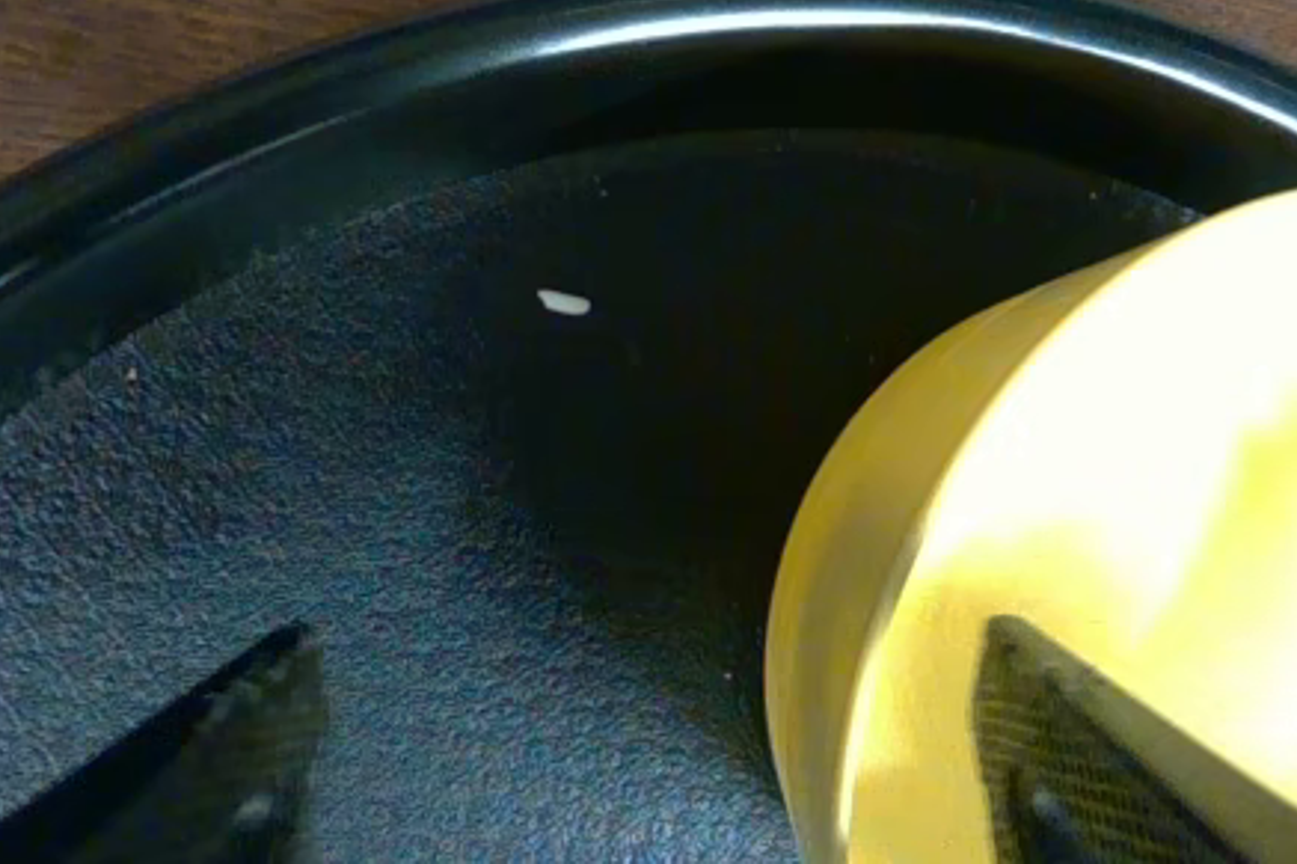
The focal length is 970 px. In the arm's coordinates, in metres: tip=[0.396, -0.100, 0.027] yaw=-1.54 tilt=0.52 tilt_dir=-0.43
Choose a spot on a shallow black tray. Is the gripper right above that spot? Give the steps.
Shallow black tray: at (408, 461)
Spot straight below the gripper: (587, 587)
Gap right in the picture ≈ -0.023 m
Gap up in the picture ≈ 0.018 m
Picture right, in the arm's axes = (cos(yaw), sin(yaw)) = (cos(-1.54), sin(-1.54)) = (0.031, -1.000)
Picture up, in the arm's axes = (-sin(yaw), cos(yaw)) = (1.000, 0.031)
Move = gap right · picture right + gap up · picture up = -0.023 · (0.031, -1.000) + 0.018 · (1.000, 0.031) = (0.017, 0.024) m
Goal = tip + move = (0.396, -0.100) + (0.017, 0.024) = (0.413, -0.076) m
Distance to move = √(0.017² + 0.024²) = 0.029 m
Lined up (within 0.02 m)? 0.029 ≥ 0.02, so no
